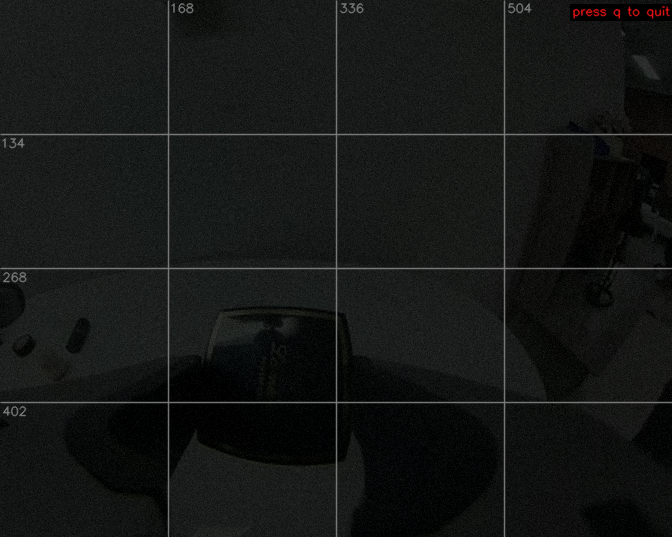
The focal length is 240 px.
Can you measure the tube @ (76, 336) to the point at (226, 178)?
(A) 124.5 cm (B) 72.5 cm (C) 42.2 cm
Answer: (C) 42.2 cm
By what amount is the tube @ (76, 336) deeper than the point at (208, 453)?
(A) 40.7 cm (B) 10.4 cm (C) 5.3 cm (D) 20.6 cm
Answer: (C) 5.3 cm
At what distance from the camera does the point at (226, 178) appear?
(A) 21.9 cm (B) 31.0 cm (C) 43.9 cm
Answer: (C) 43.9 cm
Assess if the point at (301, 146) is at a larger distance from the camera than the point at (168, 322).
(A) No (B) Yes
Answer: (B) Yes
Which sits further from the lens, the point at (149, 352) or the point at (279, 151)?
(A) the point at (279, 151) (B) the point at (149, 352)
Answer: (A) the point at (279, 151)
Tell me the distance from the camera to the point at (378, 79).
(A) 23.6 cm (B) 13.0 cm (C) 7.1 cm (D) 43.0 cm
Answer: (D) 43.0 cm
